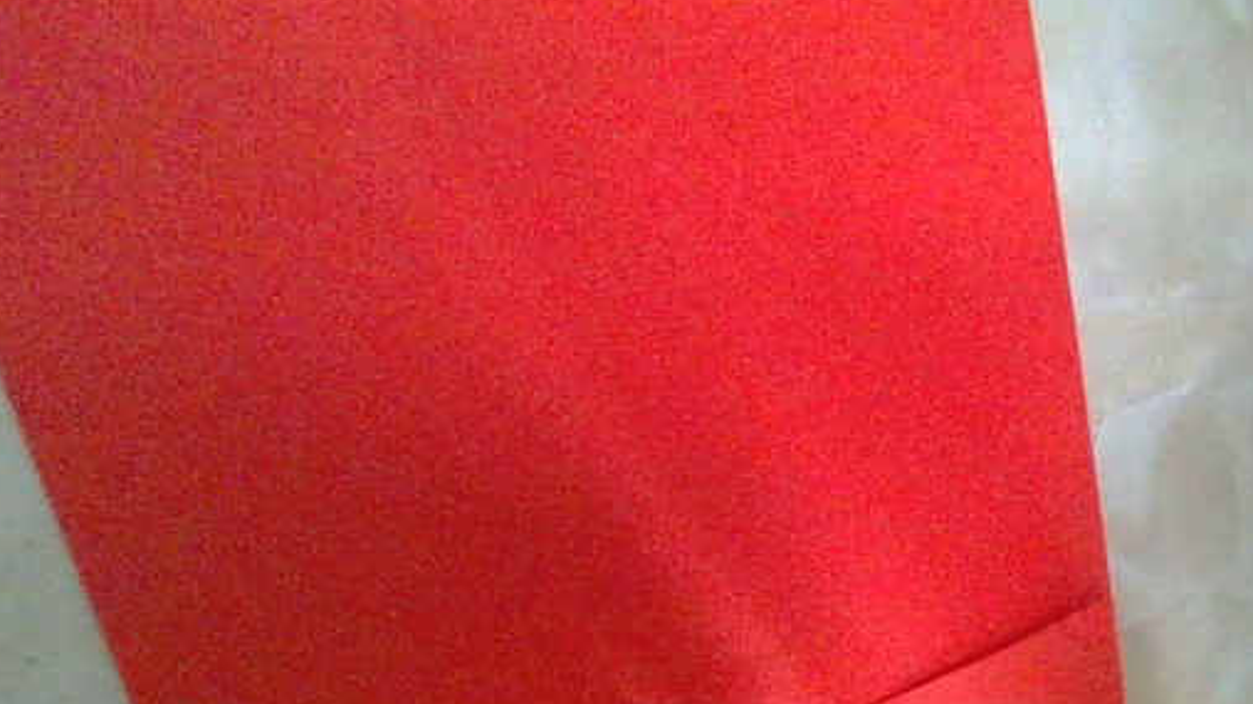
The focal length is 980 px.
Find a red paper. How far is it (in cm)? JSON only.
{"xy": [527, 312], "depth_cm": 8.0}
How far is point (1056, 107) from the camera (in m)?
0.112
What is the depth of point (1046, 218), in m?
0.112
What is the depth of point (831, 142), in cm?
9.5
